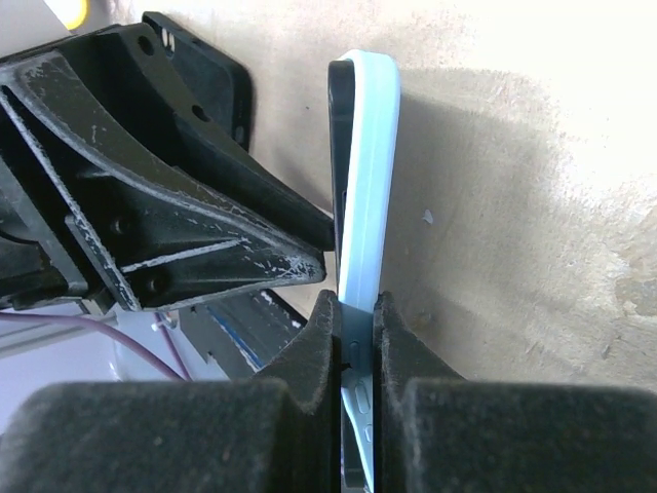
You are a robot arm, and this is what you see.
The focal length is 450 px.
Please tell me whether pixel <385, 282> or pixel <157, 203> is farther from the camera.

Pixel <385, 282>.

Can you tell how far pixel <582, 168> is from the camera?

12.3 cm.

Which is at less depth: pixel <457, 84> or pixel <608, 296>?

Pixel <608, 296>.

